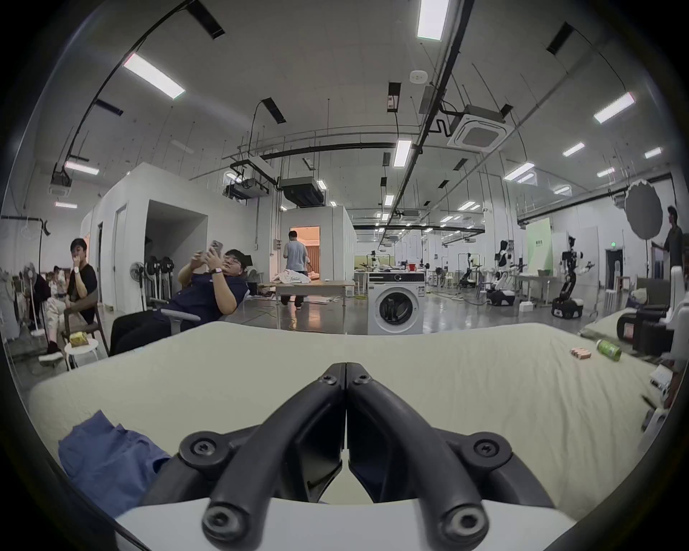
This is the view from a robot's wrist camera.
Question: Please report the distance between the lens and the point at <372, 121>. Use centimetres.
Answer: About 482.3 cm

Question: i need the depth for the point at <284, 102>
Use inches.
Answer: About 156.5 in

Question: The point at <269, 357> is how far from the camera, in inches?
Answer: About 27.3 in

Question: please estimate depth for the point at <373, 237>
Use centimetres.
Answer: About 804.9 cm

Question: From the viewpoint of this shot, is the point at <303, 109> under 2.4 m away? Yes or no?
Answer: No

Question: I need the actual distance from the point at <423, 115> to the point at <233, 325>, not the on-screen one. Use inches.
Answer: About 254.1 in

